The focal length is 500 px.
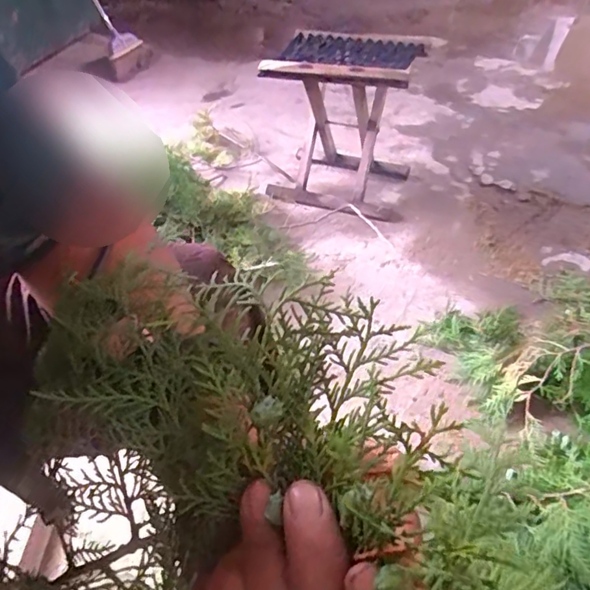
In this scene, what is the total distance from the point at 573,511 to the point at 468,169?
1004 mm

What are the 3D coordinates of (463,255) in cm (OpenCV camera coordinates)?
(36.6, -8.5, 107.6)

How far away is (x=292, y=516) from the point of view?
164 millimetres

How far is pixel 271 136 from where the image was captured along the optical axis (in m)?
1.467

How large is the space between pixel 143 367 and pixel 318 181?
116.8cm

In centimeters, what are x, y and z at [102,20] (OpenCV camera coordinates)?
(-69.9, -99.9, 180.5)

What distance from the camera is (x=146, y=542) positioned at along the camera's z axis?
0.669 feet

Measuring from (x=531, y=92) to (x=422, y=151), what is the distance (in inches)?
28.02

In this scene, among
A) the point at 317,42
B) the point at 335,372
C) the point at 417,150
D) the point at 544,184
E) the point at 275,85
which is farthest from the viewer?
the point at 275,85

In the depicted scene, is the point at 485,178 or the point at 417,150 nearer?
the point at 485,178

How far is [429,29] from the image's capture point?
2470 millimetres

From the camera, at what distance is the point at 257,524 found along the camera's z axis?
173 mm

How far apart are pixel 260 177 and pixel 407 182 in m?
0.390

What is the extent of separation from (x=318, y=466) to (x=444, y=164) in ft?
4.431

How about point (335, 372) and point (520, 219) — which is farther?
point (520, 219)

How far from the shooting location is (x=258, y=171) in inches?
51.23

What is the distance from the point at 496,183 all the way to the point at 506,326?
563 millimetres

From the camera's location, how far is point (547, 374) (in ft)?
2.436

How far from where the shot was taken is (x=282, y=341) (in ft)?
0.637

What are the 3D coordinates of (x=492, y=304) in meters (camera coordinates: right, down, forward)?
(0.372, 0.018, 0.935)

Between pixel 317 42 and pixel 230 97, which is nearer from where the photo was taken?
pixel 317 42

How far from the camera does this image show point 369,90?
101.0 centimetres

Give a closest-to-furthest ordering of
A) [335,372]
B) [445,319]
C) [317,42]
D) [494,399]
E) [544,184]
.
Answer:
[335,372] → [494,399] → [445,319] → [317,42] → [544,184]
